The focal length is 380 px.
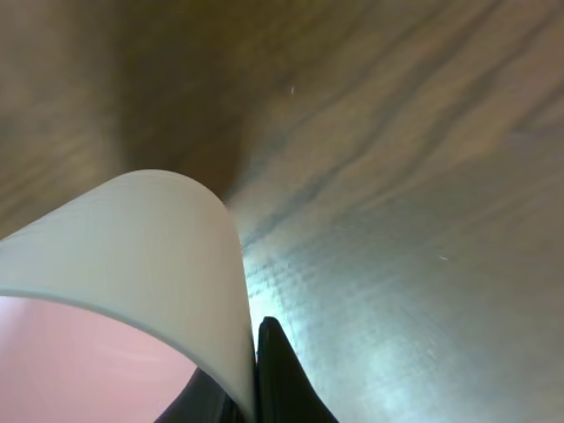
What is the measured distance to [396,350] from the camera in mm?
197

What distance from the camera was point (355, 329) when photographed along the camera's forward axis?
0.193 meters

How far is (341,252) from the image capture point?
0.180 m

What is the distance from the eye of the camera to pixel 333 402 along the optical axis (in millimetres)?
206

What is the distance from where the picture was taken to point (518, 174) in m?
0.172

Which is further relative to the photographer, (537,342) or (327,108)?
(537,342)

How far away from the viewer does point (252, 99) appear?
159 mm

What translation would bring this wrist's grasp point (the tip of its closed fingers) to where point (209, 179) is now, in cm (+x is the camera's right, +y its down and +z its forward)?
(-2.3, -4.9, 7.3)

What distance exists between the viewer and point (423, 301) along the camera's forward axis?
189mm

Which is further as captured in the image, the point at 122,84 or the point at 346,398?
the point at 346,398

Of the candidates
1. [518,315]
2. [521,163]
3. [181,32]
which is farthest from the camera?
[518,315]

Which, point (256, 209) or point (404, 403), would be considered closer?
point (256, 209)

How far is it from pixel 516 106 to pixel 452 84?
0.028m

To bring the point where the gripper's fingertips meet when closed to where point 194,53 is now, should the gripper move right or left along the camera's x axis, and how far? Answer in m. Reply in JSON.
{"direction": "left", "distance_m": 0.027}

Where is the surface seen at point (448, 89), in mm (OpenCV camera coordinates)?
(67, -49, 160)

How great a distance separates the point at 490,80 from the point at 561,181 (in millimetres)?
55

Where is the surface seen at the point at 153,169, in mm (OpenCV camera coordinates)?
(-58, -19, 165)

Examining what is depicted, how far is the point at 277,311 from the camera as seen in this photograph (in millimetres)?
189

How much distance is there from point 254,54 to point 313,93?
29 mm

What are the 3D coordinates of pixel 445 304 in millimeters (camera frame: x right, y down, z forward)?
(78, 45, 190)

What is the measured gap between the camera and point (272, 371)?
2.58 inches

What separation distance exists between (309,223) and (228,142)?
5.2cm

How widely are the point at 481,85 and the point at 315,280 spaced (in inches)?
4.26

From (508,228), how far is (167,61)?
0.542 feet

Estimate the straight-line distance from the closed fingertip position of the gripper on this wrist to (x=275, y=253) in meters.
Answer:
0.087

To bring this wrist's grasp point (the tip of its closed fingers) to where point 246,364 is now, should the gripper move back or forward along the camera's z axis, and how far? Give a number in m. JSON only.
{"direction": "back", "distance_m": 0.024}

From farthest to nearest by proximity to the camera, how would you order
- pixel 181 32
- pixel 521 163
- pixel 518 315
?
1. pixel 518 315
2. pixel 521 163
3. pixel 181 32
